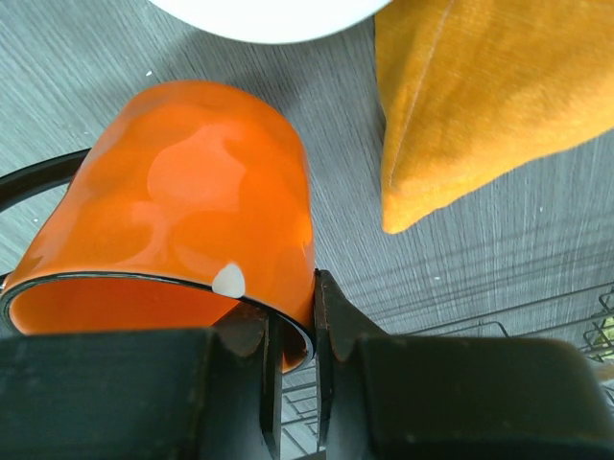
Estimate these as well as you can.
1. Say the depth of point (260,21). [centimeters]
11.7 centimetres
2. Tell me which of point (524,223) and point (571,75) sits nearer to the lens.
point (571,75)
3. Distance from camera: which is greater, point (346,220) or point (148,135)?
point (346,220)
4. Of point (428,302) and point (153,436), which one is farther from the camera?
point (428,302)
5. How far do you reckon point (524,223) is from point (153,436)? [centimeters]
30.0 centimetres
